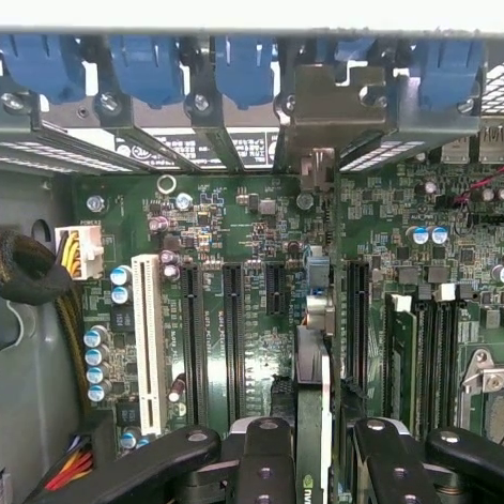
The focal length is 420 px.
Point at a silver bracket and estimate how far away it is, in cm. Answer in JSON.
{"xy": [329, 107], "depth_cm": 9.1}
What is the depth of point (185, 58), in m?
0.089
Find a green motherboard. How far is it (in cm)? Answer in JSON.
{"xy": [242, 213], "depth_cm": 20.6}
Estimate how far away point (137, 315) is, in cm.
19.7
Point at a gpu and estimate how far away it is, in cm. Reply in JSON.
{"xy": [312, 368], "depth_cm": 12.9}
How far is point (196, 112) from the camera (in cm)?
9.6
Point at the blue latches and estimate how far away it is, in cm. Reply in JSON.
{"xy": [147, 65], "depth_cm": 7.9}
